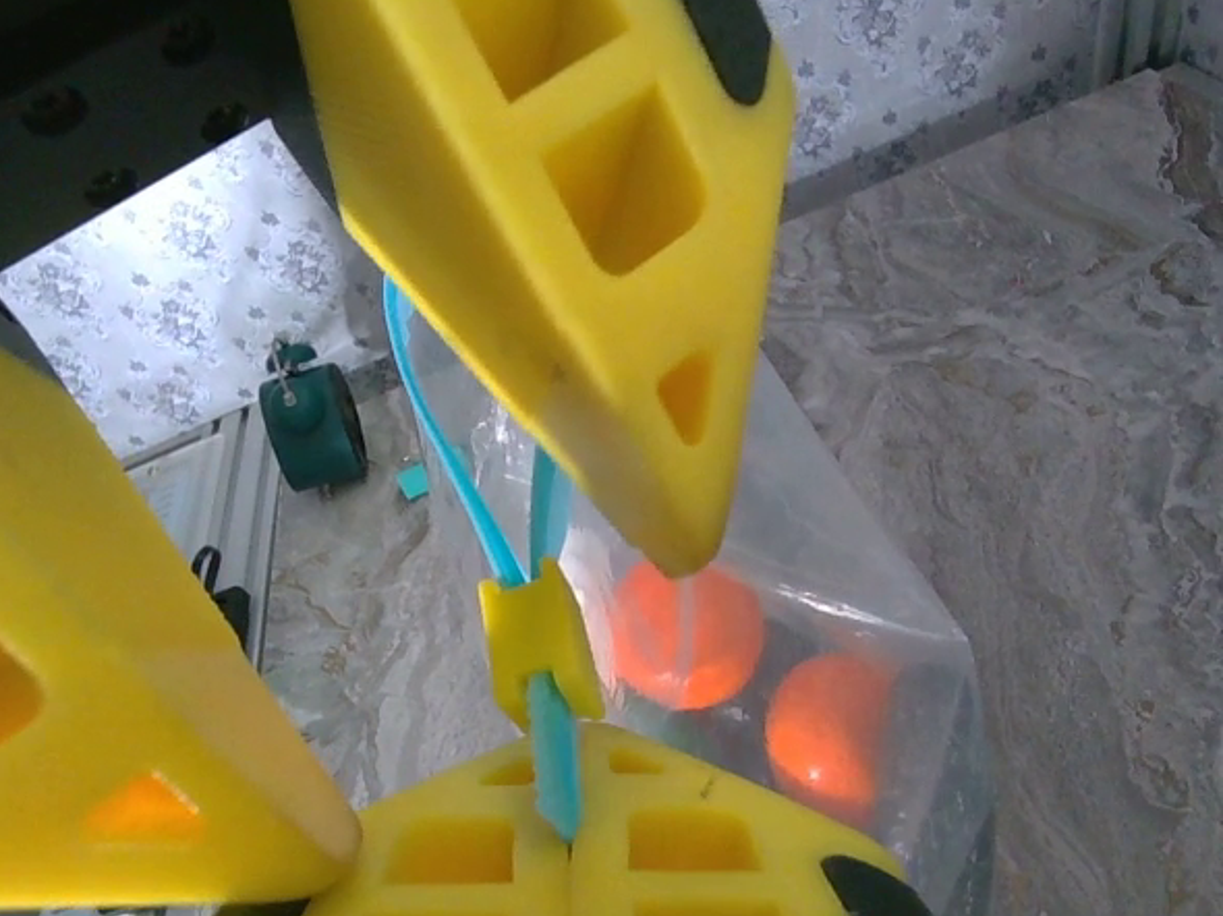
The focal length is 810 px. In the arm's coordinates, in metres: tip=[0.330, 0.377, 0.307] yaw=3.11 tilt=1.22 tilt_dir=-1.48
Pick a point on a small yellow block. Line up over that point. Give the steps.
Small yellow block: at (533, 618)
Spot straight below the gripper: (571, 769)
Gap right in the picture ≈ 0.005 m (measured parallel to the ground, though from here the point appears left of the landing spot)
Gap up in the picture ≈ 0.004 m
Picture right, in the arm's axes = (cos(yaw), sin(yaw)) = (cos(3.11), sin(3.11)) = (-1.000, 0.032)
Picture up, in the arm's axes = (-sin(yaw), cos(yaw)) = (-0.032, -1.000)
Move = gap right · picture right + gap up · picture up = 0.005 · (-1.000, 0.032) + 0.004 · (-0.032, -1.000) = (-0.005, -0.004) m
New position = tip + move = (0.330, 0.377) + (-0.005, -0.004) = (0.325, 0.373) m
Length of the move = √((-0.005)² + (-0.004)²) = 0.006 m
Already lined up (within 0.02 m)? 0.006 < 0.02, so yes
